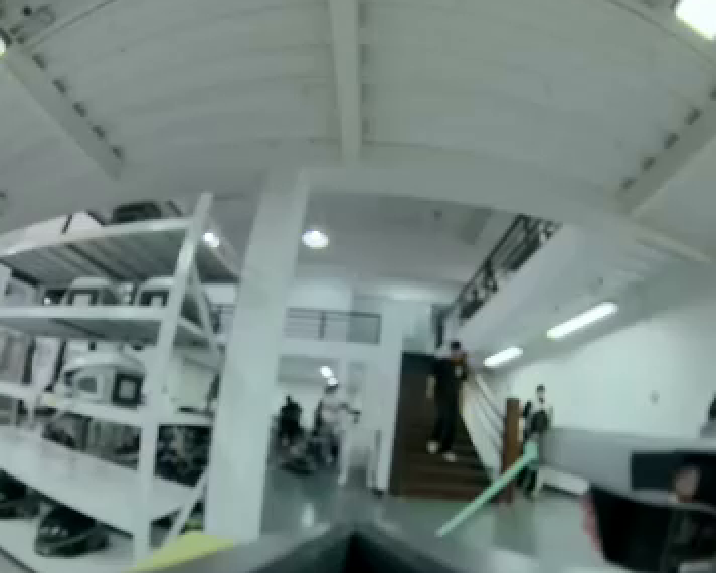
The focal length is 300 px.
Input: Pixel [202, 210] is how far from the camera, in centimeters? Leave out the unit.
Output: 127.0
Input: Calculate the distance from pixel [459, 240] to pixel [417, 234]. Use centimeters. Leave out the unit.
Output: 107.6
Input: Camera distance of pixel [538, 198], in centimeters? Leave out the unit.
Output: 193.4
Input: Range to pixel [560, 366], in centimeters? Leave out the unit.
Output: 423.9
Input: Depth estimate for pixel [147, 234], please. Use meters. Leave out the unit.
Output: 1.303
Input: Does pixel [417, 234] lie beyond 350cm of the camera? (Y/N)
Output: Y.
